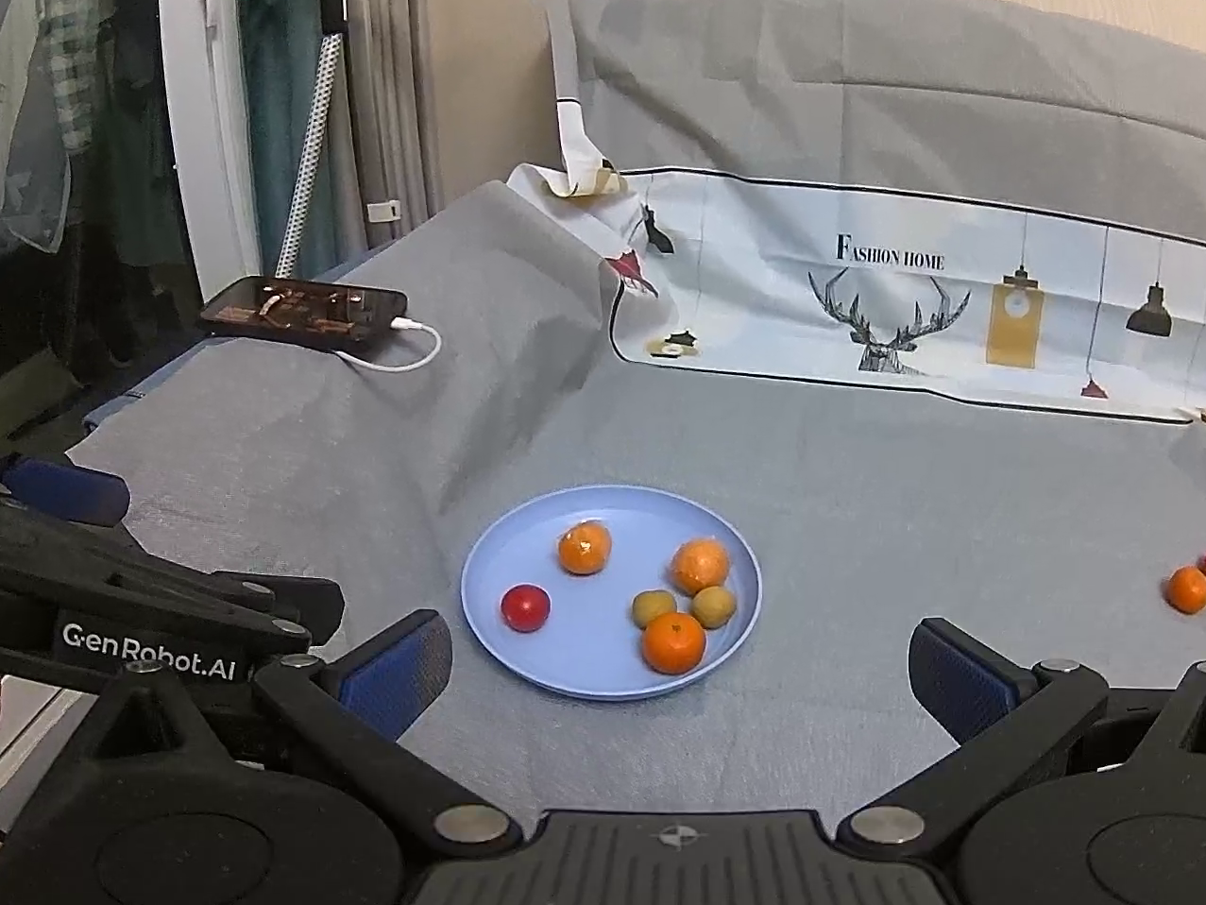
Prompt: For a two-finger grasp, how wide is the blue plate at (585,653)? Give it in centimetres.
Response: about 20.1 centimetres

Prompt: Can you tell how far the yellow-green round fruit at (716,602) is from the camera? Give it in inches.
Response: about 17.9 inches

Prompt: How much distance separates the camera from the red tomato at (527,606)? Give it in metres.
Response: about 0.442 metres

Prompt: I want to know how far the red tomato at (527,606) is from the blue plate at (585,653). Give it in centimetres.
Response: about 4.8 centimetres

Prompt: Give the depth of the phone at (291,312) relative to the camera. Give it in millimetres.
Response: about 463 millimetres

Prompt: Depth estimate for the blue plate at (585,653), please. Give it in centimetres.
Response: about 43.7 centimetres

